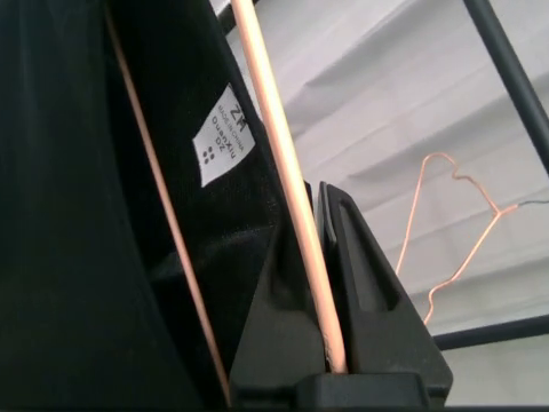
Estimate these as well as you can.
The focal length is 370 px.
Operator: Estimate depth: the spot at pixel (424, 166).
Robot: About 1167 mm.
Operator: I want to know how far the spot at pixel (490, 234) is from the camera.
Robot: About 1016 mm.
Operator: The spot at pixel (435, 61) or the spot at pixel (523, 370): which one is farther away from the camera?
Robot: The spot at pixel (435, 61).
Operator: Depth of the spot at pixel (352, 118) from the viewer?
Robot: About 1370 mm.
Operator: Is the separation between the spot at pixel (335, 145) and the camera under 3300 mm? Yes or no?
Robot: Yes.
